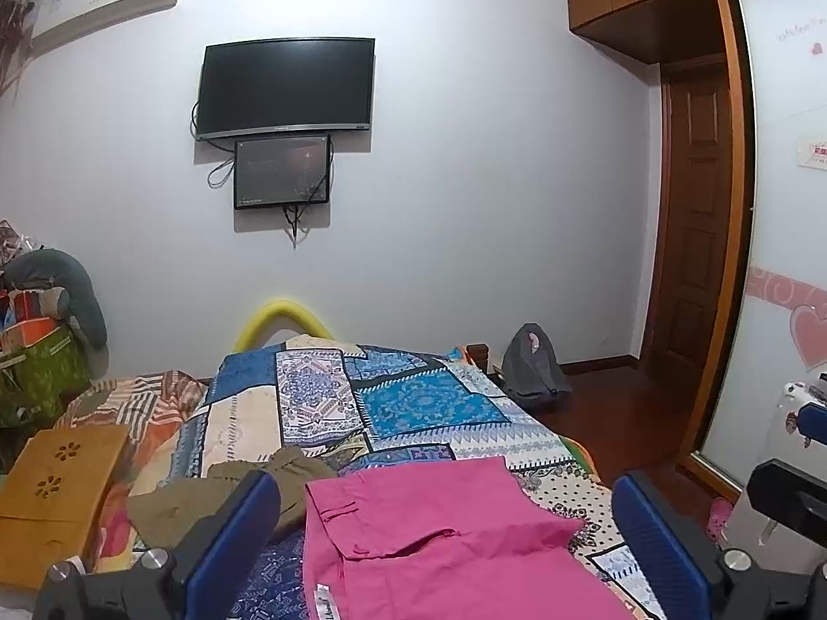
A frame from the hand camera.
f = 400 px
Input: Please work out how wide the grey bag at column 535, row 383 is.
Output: Roughly 27.7cm
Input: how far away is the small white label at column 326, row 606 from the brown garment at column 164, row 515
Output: Roughly 34.0cm
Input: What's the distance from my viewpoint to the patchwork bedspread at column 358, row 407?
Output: Roughly 82.6cm
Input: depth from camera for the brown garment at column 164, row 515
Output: Roughly 45.2cm
